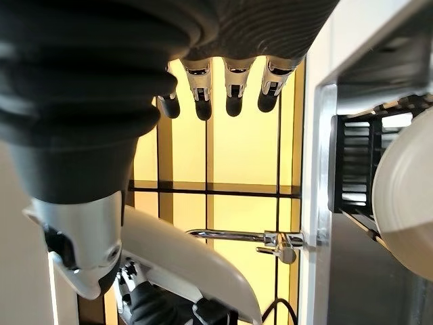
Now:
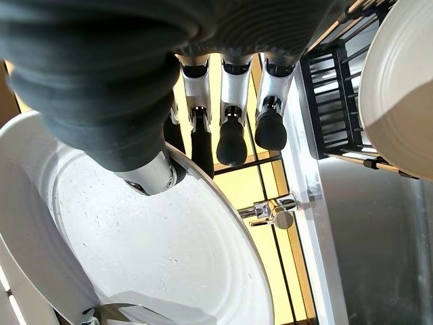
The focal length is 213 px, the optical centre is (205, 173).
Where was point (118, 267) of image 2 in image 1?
hidden
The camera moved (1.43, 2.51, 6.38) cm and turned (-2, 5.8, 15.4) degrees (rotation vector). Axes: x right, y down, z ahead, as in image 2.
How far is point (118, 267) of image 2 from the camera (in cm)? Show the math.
Match in image 1: hidden, so can't triangulate
Estimated depth ≈ 18.7 cm
